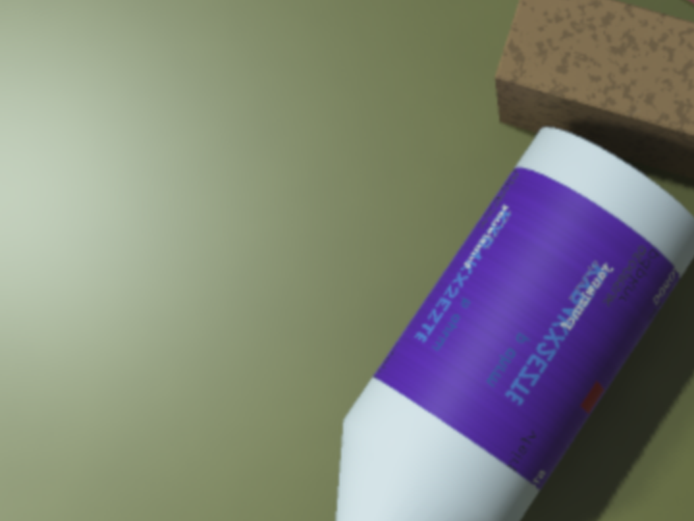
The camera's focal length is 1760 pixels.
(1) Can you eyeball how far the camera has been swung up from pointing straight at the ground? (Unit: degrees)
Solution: 11
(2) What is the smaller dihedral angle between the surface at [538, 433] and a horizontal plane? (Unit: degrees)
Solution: 46
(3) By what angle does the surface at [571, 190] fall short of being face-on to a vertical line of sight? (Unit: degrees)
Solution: 18
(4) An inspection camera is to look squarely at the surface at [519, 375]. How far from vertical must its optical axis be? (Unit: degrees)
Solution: 16
